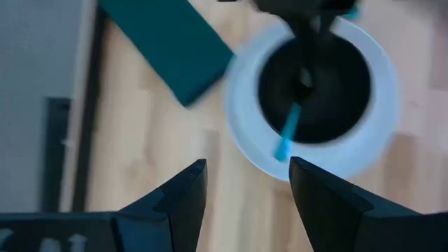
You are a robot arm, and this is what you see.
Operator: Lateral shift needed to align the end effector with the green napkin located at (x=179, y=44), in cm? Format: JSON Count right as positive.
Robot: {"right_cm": -9}
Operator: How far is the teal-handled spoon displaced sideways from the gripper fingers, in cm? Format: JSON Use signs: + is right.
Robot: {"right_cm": 8}
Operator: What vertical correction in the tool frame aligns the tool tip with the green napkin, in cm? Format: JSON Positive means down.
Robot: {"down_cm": -6}
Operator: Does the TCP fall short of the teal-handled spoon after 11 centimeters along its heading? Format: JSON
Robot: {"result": true}
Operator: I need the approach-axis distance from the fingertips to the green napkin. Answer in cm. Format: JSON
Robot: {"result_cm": 30}
